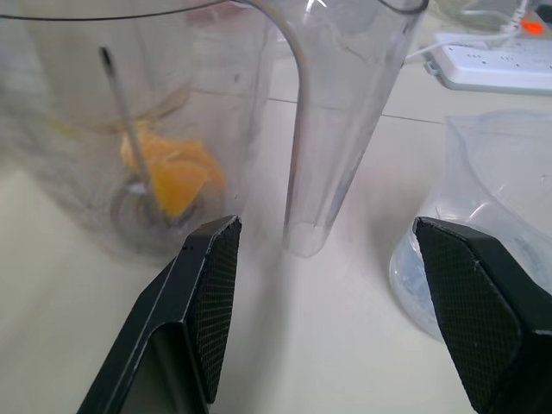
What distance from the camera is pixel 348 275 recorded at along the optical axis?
20.8cm

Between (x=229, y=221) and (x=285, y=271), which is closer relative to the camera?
(x=229, y=221)

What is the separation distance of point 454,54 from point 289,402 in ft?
1.271

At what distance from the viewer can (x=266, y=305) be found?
188 mm

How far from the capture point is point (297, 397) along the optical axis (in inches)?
6.25

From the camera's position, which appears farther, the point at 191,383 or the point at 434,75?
the point at 434,75

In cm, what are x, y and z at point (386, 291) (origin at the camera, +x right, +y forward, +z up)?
(6.9, 20.4, -5.1)

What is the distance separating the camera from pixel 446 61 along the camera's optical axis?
1.219 ft

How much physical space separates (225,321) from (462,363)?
0.053m

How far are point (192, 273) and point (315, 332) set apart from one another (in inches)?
5.26

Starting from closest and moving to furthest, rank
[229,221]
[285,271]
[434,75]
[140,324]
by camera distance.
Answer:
[140,324] < [229,221] < [285,271] < [434,75]

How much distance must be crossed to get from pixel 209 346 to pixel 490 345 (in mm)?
54

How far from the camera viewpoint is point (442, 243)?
8.5 cm

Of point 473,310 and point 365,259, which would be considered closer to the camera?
point 473,310

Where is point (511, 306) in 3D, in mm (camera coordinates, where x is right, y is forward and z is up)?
(42, 59, -17)

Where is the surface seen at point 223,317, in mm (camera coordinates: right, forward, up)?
(-11, 75, -24)

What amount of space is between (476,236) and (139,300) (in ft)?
0.241

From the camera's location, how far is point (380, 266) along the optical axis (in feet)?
0.703

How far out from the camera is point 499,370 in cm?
6.1

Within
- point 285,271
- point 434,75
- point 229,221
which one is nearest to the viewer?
point 229,221

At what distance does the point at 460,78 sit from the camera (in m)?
0.362

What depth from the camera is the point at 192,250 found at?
7.2 cm

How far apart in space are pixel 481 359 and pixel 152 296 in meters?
0.065
